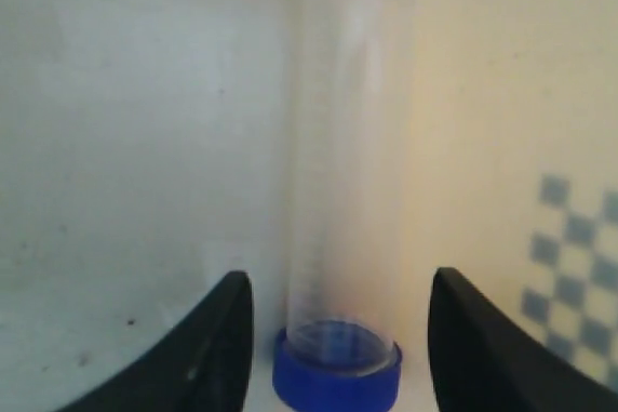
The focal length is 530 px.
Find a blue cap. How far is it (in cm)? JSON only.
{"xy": [327, 395], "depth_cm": 13.1}
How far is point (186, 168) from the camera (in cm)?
13.1
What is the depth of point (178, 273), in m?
0.135
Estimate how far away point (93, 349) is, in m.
0.128
